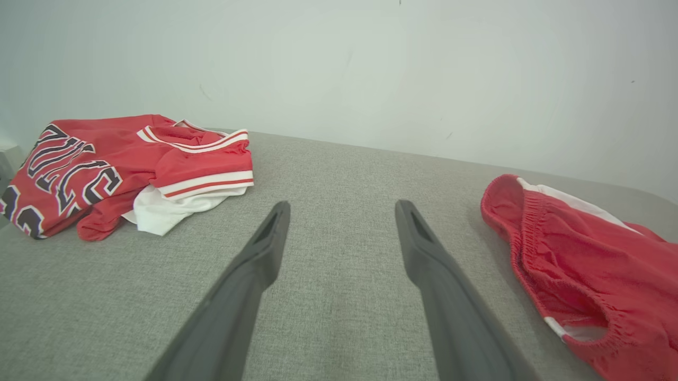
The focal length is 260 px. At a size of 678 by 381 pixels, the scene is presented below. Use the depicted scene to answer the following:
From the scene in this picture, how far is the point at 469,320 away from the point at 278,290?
17.1cm

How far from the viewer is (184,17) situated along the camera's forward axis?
1.769 ft

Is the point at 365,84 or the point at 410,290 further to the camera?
the point at 365,84

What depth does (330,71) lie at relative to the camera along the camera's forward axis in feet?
1.920

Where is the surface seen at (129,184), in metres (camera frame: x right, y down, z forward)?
(-0.202, -0.016, 0.242)

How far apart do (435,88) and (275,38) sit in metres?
0.377

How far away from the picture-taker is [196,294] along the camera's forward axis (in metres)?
0.195

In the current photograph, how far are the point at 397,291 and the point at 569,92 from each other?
0.695m

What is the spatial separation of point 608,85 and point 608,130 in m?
0.117

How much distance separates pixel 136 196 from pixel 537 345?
0.379m

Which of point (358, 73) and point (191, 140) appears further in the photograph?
point (358, 73)

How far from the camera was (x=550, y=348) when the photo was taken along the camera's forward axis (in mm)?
192

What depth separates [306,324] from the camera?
188 mm

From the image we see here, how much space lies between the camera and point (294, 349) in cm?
17.5

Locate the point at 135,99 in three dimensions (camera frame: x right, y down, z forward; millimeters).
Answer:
(-517, -259, 634)

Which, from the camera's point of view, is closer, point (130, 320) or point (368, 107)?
point (130, 320)

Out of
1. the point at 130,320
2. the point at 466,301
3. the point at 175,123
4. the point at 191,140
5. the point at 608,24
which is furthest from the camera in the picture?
the point at 608,24

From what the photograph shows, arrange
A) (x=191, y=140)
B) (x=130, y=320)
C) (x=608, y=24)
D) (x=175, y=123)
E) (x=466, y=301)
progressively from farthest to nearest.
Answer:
1. (x=608, y=24)
2. (x=175, y=123)
3. (x=191, y=140)
4. (x=130, y=320)
5. (x=466, y=301)

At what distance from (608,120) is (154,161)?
93.7 centimetres

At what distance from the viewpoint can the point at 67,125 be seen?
286mm

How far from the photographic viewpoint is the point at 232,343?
0.201 ft

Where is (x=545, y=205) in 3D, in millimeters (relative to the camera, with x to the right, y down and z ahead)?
(200, 4, 244)

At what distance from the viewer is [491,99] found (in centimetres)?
59.8
